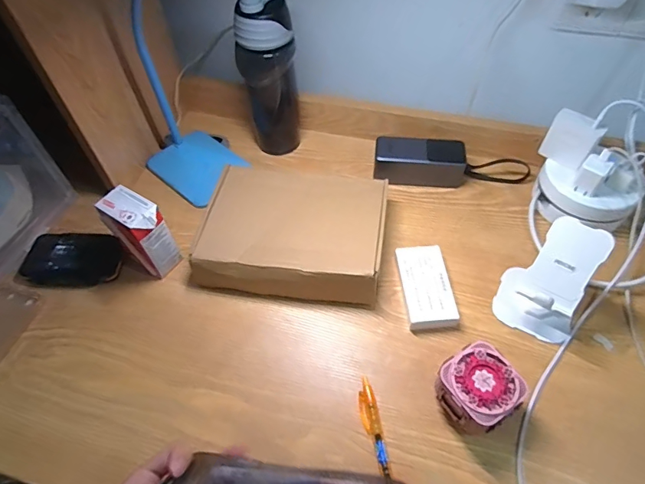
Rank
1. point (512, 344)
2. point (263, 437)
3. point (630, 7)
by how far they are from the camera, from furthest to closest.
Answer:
point (630, 7), point (512, 344), point (263, 437)

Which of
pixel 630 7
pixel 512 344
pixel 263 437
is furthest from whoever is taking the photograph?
pixel 630 7

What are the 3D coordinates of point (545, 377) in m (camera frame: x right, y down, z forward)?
(0.242, 0.147, 0.465)

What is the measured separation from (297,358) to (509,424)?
0.230 meters

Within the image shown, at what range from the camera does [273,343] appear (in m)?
0.497

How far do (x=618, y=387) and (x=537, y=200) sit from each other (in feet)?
0.837

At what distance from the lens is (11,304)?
53.3 centimetres

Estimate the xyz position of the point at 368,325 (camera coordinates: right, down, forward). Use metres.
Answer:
(0.054, 0.099, 0.506)

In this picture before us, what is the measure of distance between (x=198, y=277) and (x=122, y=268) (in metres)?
0.105

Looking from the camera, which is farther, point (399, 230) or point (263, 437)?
point (399, 230)

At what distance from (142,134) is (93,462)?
0.437m

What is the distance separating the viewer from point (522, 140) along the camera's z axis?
0.627 meters

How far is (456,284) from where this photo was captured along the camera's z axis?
1.765 feet

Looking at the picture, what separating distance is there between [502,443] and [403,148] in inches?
15.15

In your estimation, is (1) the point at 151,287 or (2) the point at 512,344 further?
(1) the point at 151,287

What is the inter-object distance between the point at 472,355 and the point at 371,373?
0.111 meters

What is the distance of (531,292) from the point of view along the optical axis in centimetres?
46.6

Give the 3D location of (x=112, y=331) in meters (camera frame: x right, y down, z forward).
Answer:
(-0.251, 0.107, 0.511)

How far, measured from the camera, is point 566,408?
45.0 cm

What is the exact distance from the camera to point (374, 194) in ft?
1.868

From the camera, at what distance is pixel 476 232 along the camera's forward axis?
588 millimetres

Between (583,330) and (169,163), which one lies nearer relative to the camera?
(583,330)

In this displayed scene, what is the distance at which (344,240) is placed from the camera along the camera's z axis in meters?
0.527
